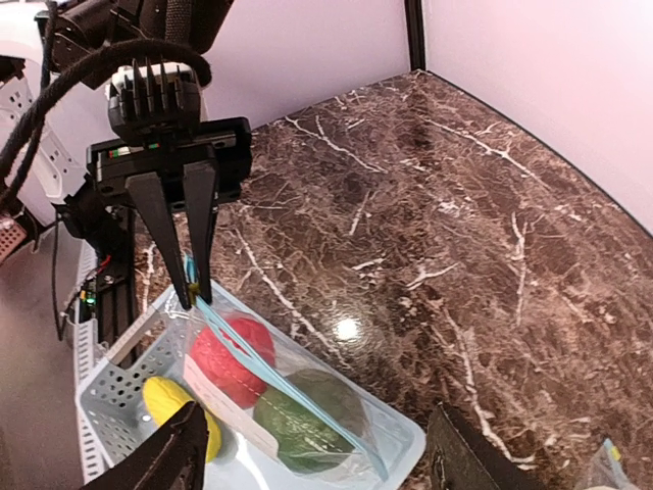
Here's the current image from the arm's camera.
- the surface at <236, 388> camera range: 18.7cm
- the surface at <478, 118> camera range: 57.3cm
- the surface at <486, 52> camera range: 55.3cm
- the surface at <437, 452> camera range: 8.5cm
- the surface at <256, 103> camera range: 69.8cm
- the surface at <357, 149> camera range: 57.6cm
